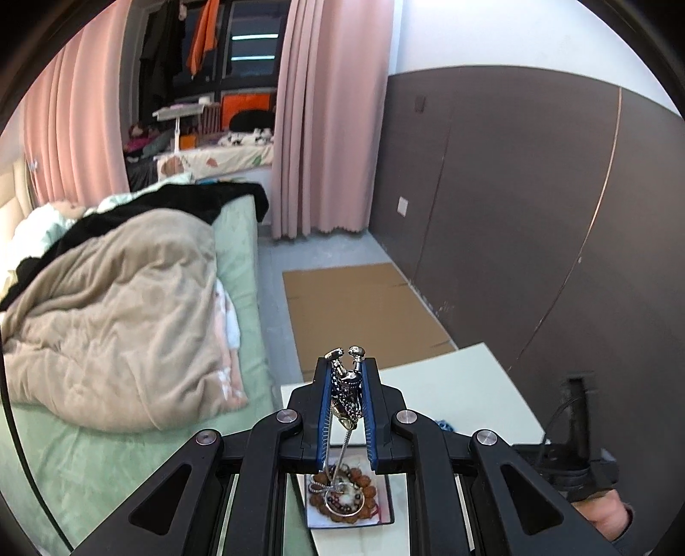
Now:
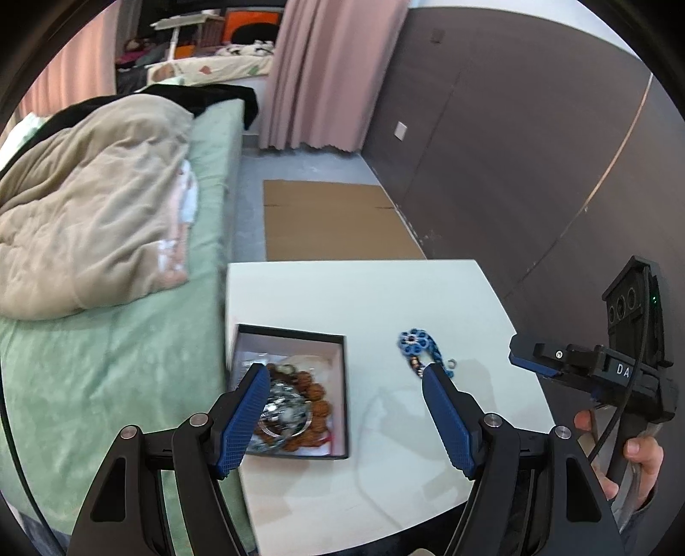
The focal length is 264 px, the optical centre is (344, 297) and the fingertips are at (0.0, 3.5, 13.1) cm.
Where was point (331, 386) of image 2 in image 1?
[375, 475]
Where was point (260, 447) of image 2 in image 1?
[329, 523]
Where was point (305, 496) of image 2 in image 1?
[362, 552]
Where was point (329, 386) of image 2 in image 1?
[373, 475]
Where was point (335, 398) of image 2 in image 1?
[380, 484]
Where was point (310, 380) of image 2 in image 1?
[359, 473]
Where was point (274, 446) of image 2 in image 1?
[339, 522]
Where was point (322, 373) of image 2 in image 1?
[367, 467]
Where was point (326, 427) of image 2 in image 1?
[375, 504]
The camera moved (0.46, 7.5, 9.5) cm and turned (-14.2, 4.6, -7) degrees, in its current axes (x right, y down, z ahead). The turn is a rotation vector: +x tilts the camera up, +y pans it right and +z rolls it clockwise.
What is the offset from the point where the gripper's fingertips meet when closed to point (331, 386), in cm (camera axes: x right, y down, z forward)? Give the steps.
In image 1: (375, 475)
Lens distortion: too large to triangulate
Estimated depth: about 25.8 cm
Right of the camera: about -1.4 cm
Down from the camera: about 9.2 cm
Offset = (right, down, depth) - fingertips = (-1.4, 9.2, 25.8) - (0.0, 3.5, 13.1) = (-1.4, 5.7, 12.7) cm
Between the fingers? no
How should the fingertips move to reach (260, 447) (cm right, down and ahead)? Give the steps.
In image 1: (329, 523)
Lens distortion: large, but it has little effect on this depth
Without the rotation = (329, 523) rotated by (14.2, -4.6, 7) degrees = (291, 426)
Disparity in x = 291 - 260 = 31 px
Pixels from centre = 291 - 344 = -53 px
Depth = (focal length * move right - pixels from centre * move ahead) / disparity = (264 * 0.46 - (-53) * 9.5) / 31 = (121.44 - (-503.5)) / 31 = 624.94 / 31 = 20.2 cm
Right of the camera: about -7.5 cm
Down from the camera: about 13.6 cm
Offset = (right, down, depth) - fingertips = (-7.5, 13.6, 20.2) - (0.0, 3.5, 13.1) = (-7.5, 10.1, 7.1) cm
Between the fingers? no
